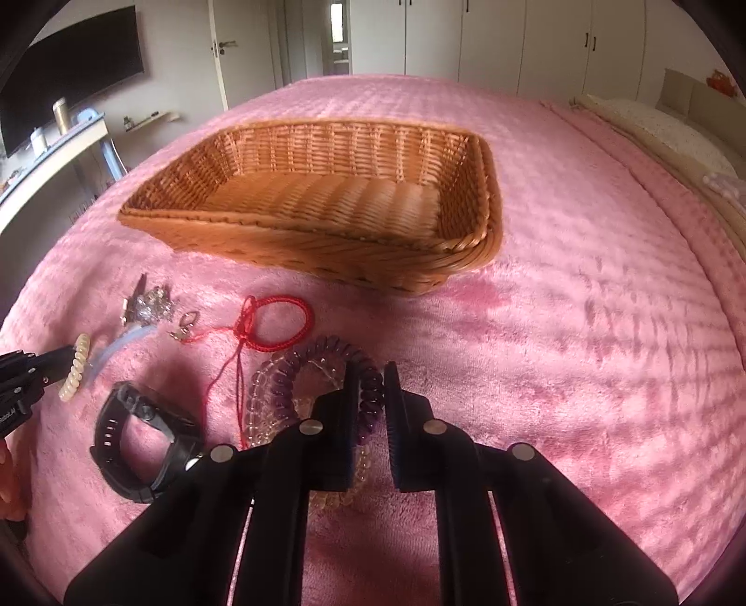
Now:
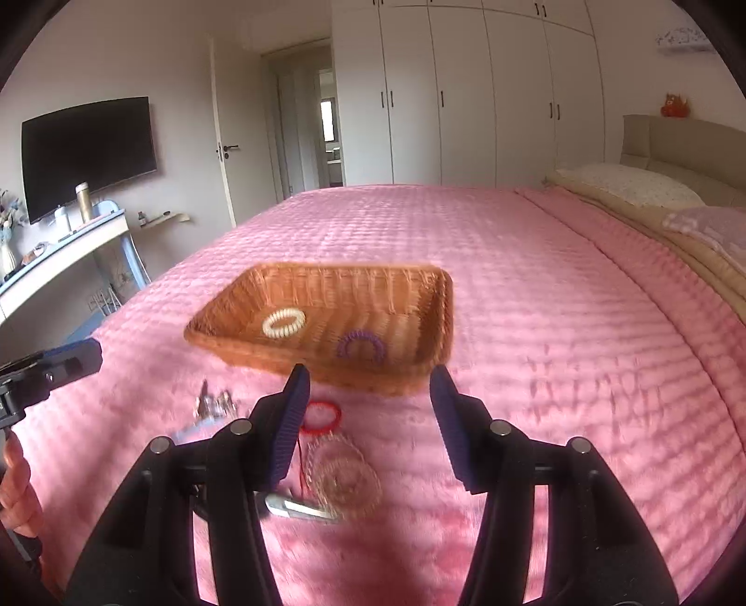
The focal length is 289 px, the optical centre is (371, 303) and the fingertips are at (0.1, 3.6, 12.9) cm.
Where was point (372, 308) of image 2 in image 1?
[373, 173]
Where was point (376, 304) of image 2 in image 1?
[379, 169]
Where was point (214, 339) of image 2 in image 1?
[148, 211]
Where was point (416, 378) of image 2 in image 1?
[436, 263]
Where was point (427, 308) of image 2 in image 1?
[449, 179]
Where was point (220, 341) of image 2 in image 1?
[153, 212]
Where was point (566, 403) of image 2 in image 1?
[627, 343]
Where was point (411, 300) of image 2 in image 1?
[429, 167]
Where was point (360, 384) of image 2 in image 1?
[347, 271]
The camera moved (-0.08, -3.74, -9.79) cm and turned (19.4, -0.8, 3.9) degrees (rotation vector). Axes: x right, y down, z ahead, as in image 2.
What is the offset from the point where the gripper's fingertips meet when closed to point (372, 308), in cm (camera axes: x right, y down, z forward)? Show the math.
In image 1: (373, 173)
Lens distortion: too large to triangulate
Estimated depth ~ 38.7 cm
Right of the camera = (x - centre x) * depth / focal length = (372 - 371) * 38.7 / 289 = 0.1 cm
Down from the camera = (y - centre y) * depth / focal length = (308 - 303) * 38.7 / 289 = 0.7 cm
From the fingertips = (right, down, depth) - fingertips = (0.1, 0.7, 38.7) - (0.1, 3.6, 12.9) = (0.0, -2.9, 25.8) cm
Between the fingers? no
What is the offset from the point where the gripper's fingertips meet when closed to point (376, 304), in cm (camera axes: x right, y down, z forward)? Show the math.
In image 1: (379, 169)
Lens distortion: too large to triangulate
Estimated depth ~ 38.5 cm
Right of the camera = (x - centre x) * depth / focal length = (376 - 371) * 38.5 / 289 = 0.7 cm
Down from the camera = (y - centre y) * depth / focal length = (304 - 303) * 38.5 / 289 = 0.1 cm
From the fingertips = (right, down, depth) - fingertips = (0.7, 0.1, 38.5) - (0.1, 3.6, 12.9) = (0.6, -3.5, 25.6) cm
Between the fingers? no
